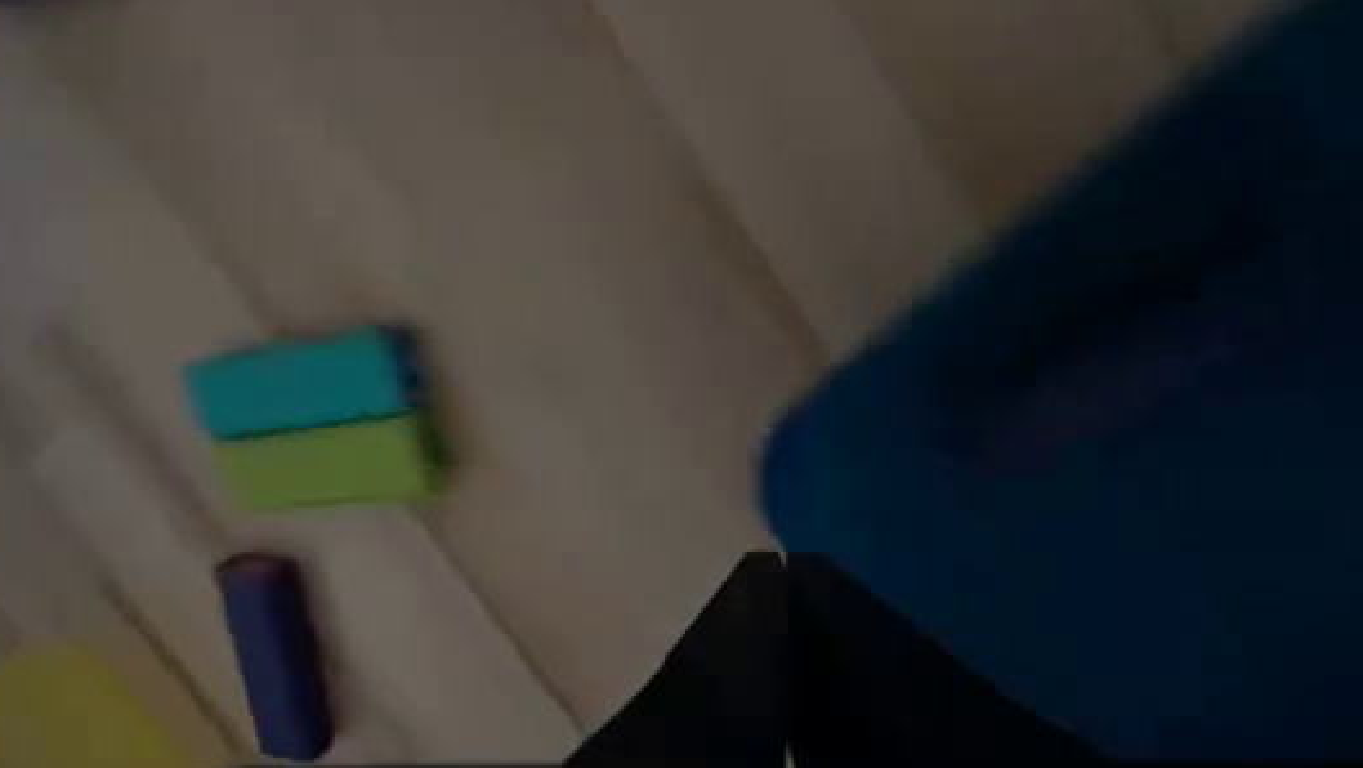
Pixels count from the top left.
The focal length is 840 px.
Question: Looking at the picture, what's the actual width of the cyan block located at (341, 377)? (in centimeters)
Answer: Roughly 2.4 cm

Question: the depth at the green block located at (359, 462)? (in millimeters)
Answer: Roughly 242 mm

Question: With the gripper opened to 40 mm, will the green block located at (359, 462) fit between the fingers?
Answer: Yes

